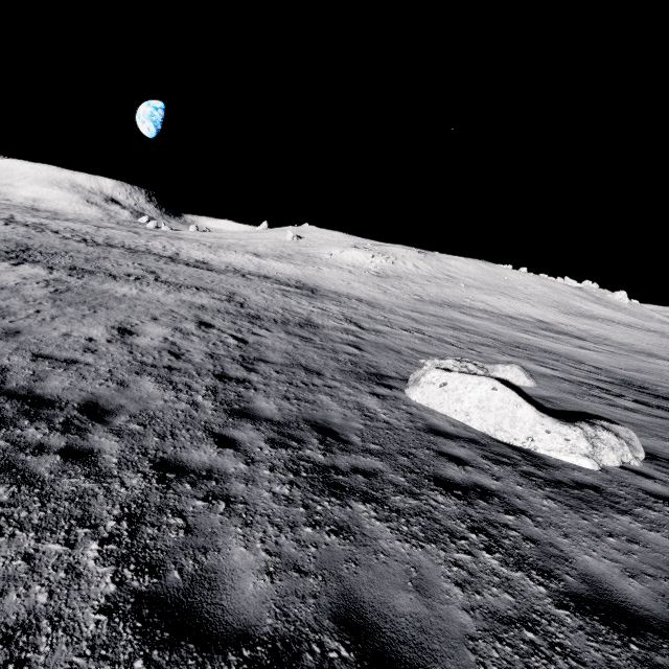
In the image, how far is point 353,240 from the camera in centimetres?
7925

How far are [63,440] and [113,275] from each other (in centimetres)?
1896

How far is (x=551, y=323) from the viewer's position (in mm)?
38594

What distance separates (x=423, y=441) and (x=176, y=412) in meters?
4.86

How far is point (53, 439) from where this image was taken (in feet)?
15.7

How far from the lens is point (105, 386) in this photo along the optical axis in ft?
22.7

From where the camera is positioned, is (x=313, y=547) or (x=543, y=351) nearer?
(x=313, y=547)

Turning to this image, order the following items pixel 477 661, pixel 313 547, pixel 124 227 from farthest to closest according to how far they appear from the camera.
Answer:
1. pixel 124 227
2. pixel 313 547
3. pixel 477 661

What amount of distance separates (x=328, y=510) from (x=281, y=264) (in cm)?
4560

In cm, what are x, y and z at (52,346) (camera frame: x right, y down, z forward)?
(-725, 31, 861)

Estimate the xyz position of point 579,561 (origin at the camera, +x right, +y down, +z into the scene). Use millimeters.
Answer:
(2917, 2705, 3980)

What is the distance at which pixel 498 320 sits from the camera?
35219 millimetres

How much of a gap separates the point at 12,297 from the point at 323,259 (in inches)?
1839

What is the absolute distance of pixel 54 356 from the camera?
797cm

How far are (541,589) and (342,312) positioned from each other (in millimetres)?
20145

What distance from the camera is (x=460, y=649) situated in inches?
108

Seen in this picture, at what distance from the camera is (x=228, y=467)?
477cm

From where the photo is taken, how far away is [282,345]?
12672 millimetres

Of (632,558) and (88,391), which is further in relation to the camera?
(88,391)

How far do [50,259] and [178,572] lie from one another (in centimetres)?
2600

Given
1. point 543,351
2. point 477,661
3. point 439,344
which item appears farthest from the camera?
point 543,351

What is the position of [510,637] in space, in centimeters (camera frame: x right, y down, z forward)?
(154, 264, 292)

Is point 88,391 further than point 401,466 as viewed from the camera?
Yes
